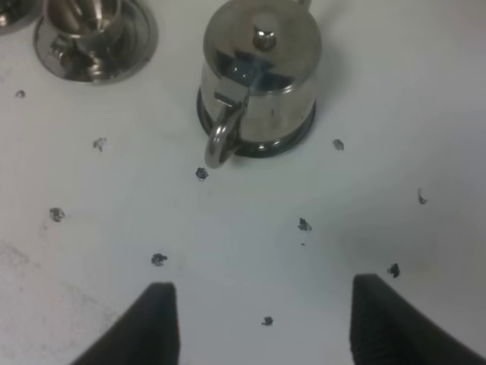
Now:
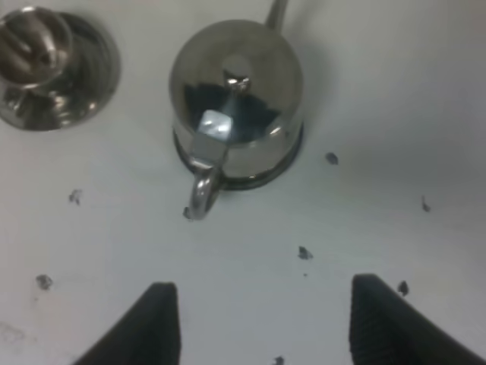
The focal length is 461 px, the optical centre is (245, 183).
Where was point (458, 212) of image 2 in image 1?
[450, 207]
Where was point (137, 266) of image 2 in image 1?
[144, 214]
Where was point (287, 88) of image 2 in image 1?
[307, 51]
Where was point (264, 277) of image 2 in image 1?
[262, 240]
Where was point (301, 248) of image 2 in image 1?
[301, 220]
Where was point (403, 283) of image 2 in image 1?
[395, 265]
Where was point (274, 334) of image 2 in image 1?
[264, 295]
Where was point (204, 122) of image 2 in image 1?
[231, 70]
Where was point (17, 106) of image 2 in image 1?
[61, 53]
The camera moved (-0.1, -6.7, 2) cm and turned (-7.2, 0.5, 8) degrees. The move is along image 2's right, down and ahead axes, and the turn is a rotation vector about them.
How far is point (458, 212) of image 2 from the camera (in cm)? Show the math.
Match in image 1: (450, 207)
Lens distortion: small
Without the rotation = (450, 207) rotated by (7.2, -0.5, -8) degrees = (444, 121)
Disparity in y = 121 - 212 = -91 px
Pixels from centre = 121 - 183 = -62 px
Depth = (focal length * move down - pixels from centre * move ahead) / disparity = (461 * (-6.7) - (-62) * 2) / (-91) = (-3088.7 - (-124)) / (-91) = -2964.7 / (-91) = 32.6 cm
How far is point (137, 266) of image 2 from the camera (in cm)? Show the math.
Match in image 1: (144, 214)
Lens distortion: small
Without the rotation = (144, 214) rotated by (7.2, -0.5, -8) degrees = (141, 170)
Disparity in y = 170 - 266 = -96 px
Pixels from centre = 170 - 183 = -13 px
Depth = (focal length * move down - pixels from centre * move ahead) / disparity = (461 * (-6.7) - (-13) * 2) / (-96) = (-3088.7 - (-26)) / (-96) = -3062.7 / (-96) = 31.9 cm
